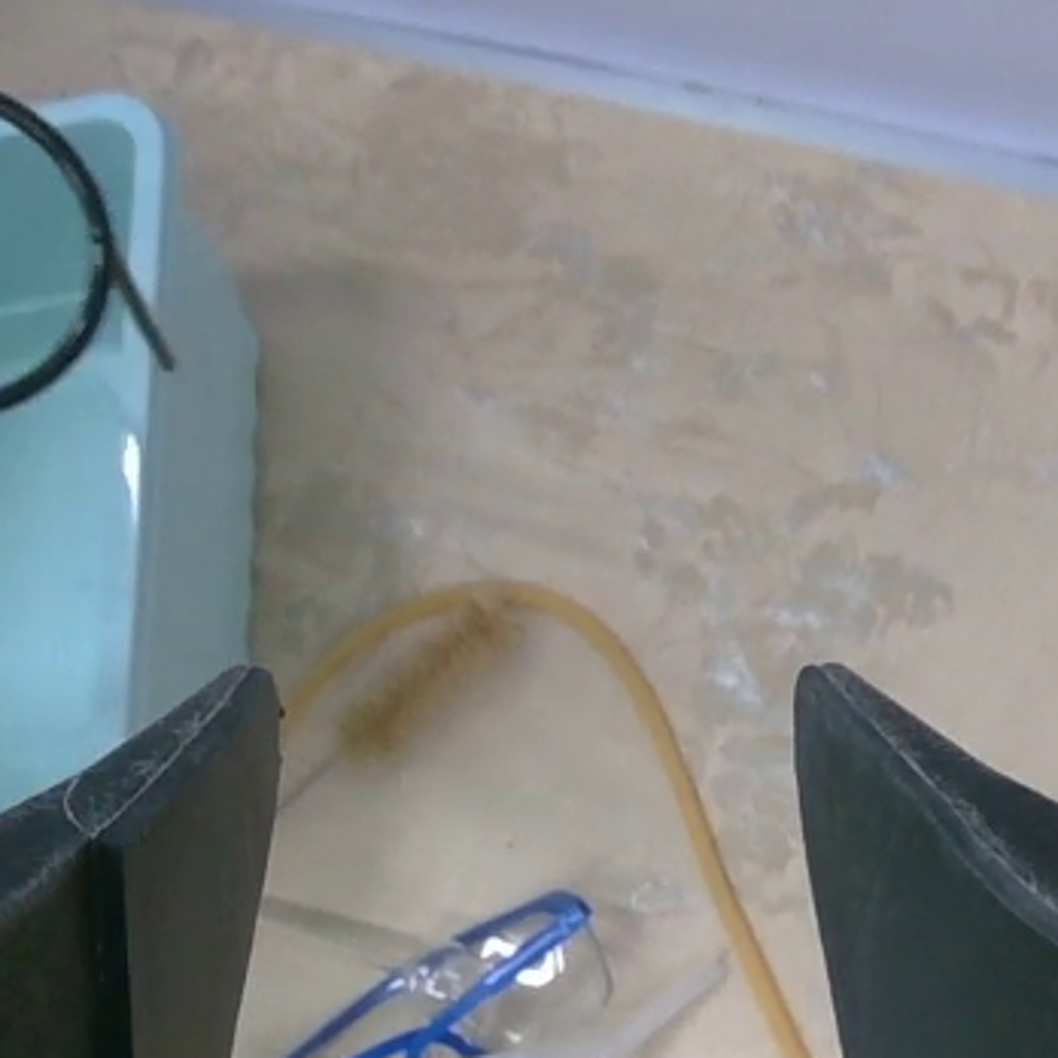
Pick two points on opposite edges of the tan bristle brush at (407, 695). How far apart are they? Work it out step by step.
Physical size ≈ 11.8 cm
Opposite edges: (292, 802), (504, 606)
Size in the image = √((504 - 292)² + (802 - 606)²) = 289 px
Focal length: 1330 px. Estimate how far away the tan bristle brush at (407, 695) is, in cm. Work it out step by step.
Depth = focal length × physical size / size in the image = 1330 × 11.8 / 289 = 54.3 cm
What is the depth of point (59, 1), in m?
0.721
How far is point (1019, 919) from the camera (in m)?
0.079
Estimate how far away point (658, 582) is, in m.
0.537
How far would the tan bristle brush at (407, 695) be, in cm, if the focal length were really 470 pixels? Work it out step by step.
Depth = focal length × physical size / size in the image = 470 × 11.8 / 289 = 19.2 cm
